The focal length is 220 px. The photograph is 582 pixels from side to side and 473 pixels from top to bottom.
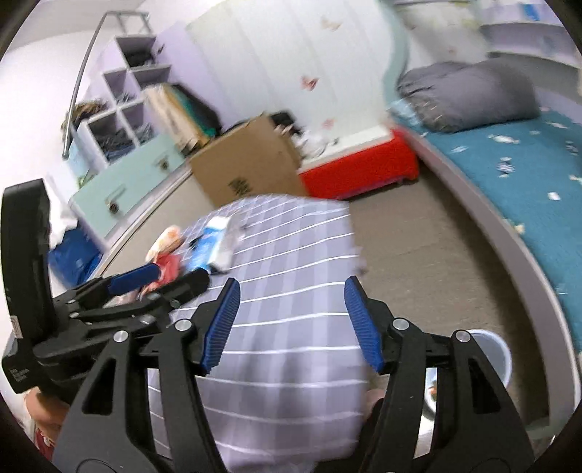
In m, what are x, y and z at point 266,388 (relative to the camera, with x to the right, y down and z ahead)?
(-0.022, 0.137, 0.150)

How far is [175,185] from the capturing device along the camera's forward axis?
103.2 centimetres

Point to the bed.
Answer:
(527, 171)

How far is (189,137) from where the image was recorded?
1196 mm

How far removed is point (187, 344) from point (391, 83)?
177.1 cm

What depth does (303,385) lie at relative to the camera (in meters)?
0.143

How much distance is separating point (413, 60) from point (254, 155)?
1.377m

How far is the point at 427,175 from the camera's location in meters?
1.396

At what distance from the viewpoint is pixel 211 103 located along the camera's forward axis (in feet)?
4.791

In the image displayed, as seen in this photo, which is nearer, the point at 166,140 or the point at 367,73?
the point at 166,140

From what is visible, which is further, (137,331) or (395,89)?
(395,89)

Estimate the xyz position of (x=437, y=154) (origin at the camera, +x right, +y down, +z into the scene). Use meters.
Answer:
(0.681, -0.329, 0.862)

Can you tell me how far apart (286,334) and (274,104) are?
1667mm

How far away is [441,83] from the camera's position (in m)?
0.829

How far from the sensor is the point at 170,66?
1.246 meters

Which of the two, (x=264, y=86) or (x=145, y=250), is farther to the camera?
(x=264, y=86)

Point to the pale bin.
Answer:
[491,354]

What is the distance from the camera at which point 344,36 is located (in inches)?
44.43

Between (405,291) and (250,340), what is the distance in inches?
34.31
